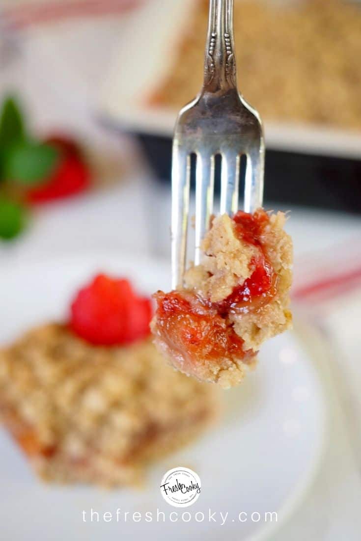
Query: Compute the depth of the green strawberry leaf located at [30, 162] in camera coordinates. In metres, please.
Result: 0.53
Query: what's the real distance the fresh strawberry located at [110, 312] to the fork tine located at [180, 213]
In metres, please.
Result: 0.10
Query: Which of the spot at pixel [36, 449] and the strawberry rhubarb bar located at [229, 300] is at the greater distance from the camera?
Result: spot at pixel [36, 449]
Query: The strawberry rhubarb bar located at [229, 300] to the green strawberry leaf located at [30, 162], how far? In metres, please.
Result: 0.28
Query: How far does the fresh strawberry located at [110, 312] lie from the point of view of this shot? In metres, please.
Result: 0.39
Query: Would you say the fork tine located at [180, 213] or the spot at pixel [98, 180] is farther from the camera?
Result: spot at pixel [98, 180]
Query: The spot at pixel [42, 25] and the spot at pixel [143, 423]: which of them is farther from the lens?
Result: spot at pixel [42, 25]
